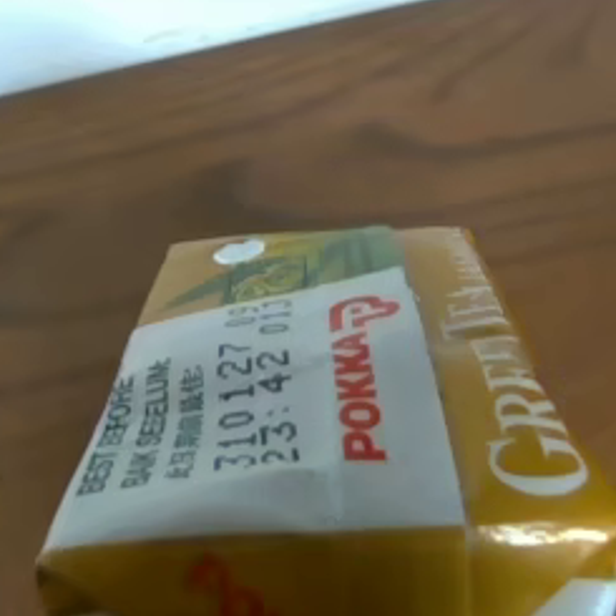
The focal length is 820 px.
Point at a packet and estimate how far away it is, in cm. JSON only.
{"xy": [343, 529], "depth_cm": 6.0}
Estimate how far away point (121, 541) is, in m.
0.061
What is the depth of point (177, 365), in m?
0.083
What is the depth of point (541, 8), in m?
0.409
